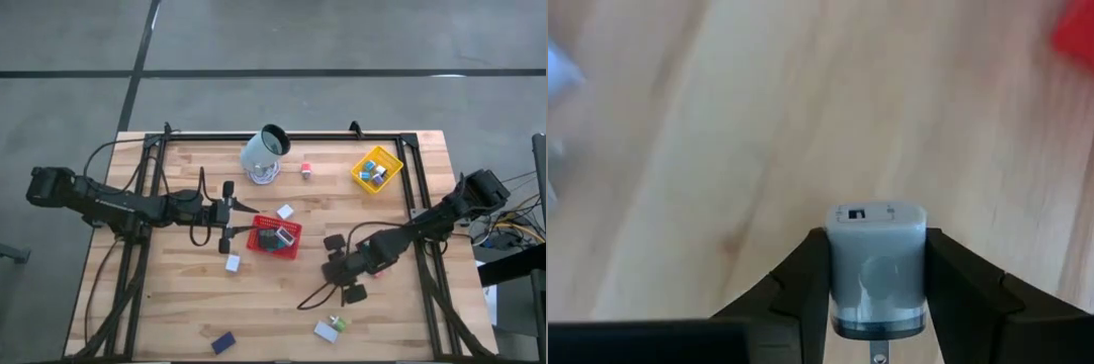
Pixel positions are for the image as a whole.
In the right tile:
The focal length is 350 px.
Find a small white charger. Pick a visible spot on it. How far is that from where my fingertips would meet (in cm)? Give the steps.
Where the fingertips would meet: at (884, 248), depth ≈ 10.9 cm
Small white charger: at (875, 271), depth ≈ 9.9 cm
Ahead = object depth - fingertip depth = 9.9 - 10.9 = -1.0 cm
Right of the fingertips ≈ -0.4 cm
Down from the fingertips ≈ 0.5 cm
Distance = √(ahead² + right² + down²) = √((-1.0)² + (-0.4)² + 0.5²) = 1.2 cm
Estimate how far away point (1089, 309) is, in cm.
14.9
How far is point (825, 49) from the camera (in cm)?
15.0
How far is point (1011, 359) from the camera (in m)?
0.06
